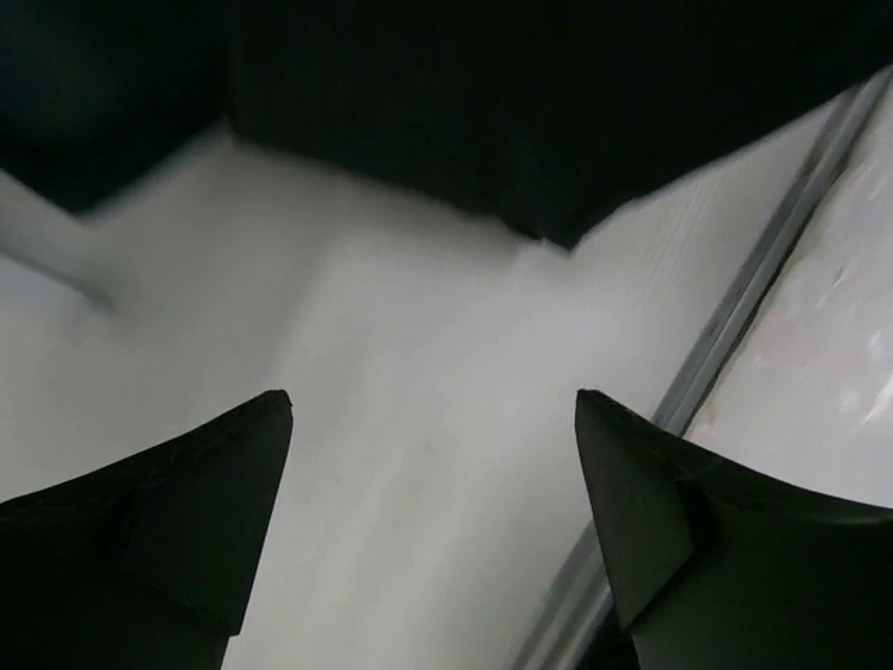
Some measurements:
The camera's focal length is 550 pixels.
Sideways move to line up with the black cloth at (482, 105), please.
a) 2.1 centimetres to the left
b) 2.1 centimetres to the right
b)
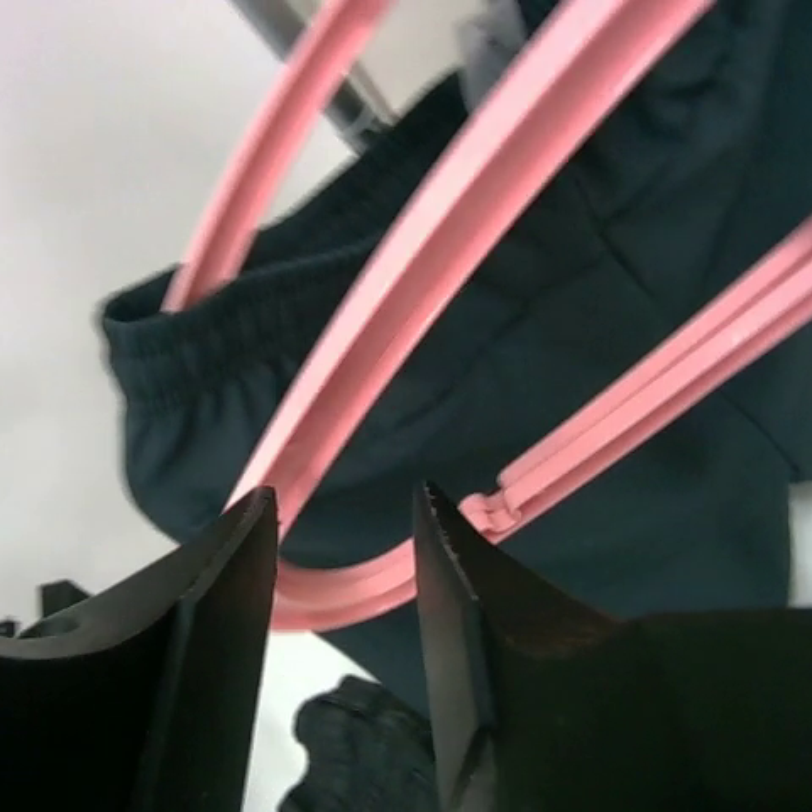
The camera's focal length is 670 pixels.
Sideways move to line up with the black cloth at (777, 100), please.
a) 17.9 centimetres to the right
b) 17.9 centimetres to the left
a)
